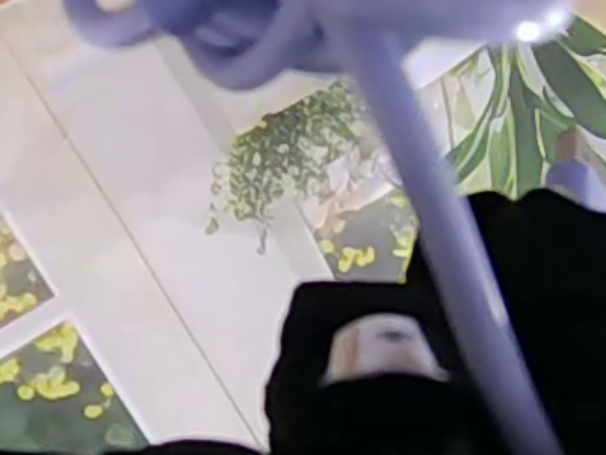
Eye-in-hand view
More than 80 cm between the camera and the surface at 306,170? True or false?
false
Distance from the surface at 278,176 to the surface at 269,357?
9.6 cm
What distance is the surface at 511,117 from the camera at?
50.1 cm
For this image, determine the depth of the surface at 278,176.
44.1 cm
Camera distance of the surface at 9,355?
38.3 cm
